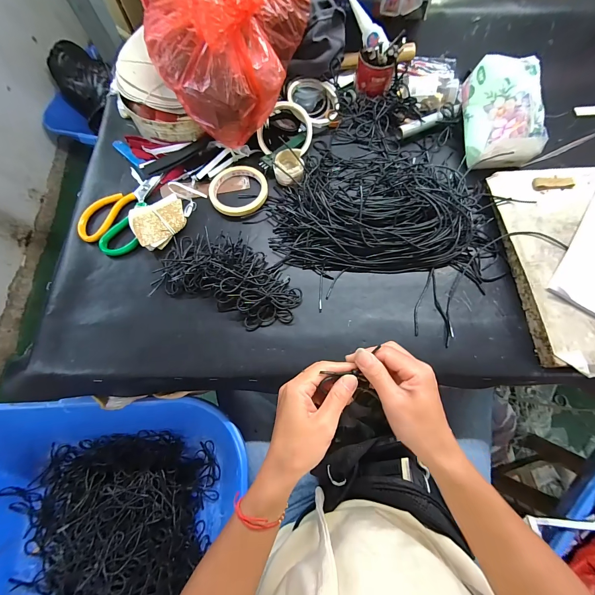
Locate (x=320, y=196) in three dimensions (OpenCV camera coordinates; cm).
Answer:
(3.4, -14.8, 41.6)

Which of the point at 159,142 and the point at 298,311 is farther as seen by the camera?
the point at 159,142

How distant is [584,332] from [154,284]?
580 millimetres

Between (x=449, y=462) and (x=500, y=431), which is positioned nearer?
(x=449, y=462)

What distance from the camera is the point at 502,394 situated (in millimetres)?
922

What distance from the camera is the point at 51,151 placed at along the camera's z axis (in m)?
1.272

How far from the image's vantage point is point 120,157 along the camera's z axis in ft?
1.632

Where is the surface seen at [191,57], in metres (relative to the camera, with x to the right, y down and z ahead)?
(-0.142, -0.320, 0.377)

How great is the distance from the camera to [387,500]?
0.361 metres

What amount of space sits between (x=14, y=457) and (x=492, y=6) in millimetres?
1191

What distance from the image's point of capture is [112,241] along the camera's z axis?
44.3 centimetres

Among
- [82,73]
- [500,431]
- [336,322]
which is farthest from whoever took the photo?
[82,73]

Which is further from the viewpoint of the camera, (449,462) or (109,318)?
(109,318)

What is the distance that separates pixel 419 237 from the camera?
402 millimetres

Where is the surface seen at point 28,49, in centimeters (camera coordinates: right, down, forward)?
(-111.3, -102.6, 116.8)

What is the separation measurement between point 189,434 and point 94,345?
287mm

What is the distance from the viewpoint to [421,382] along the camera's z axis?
0.259 metres

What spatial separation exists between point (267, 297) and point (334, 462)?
274 millimetres

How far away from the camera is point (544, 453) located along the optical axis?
89.2cm

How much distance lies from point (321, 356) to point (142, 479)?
42.9 cm

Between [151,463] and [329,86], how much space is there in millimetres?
769

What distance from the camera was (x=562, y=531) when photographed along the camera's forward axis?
41.9 cm

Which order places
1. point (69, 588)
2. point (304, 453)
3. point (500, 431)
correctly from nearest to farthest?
point (304, 453), point (69, 588), point (500, 431)
